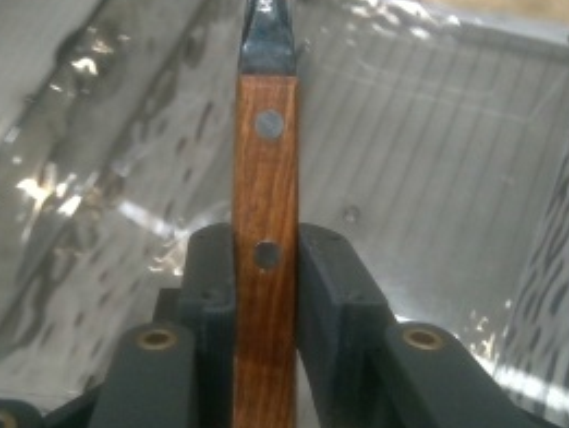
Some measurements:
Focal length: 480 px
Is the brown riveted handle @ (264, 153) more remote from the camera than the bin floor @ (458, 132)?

No

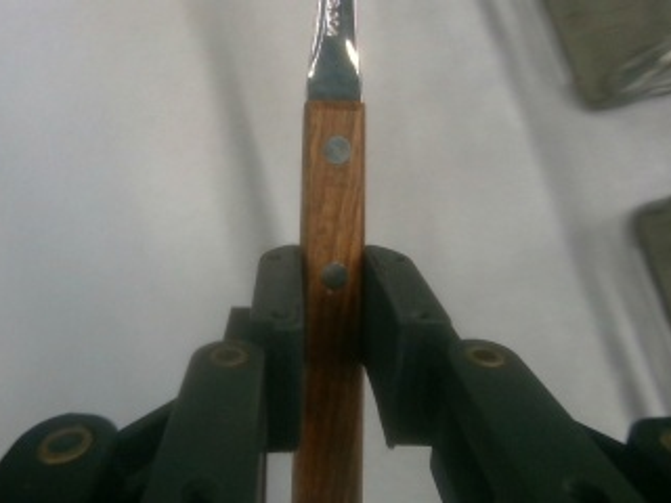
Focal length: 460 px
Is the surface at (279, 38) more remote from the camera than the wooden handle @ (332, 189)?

Yes

